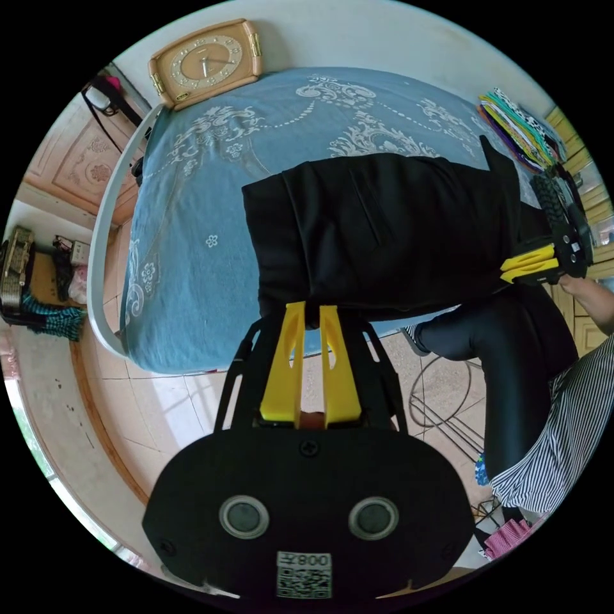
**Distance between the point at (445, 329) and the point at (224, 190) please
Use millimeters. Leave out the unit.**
617

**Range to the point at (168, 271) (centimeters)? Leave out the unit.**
26.4

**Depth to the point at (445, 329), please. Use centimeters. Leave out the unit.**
41.1

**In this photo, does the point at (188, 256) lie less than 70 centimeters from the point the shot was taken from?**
yes

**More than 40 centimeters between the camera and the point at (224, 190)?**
no

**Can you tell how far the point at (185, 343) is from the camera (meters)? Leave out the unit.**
0.262

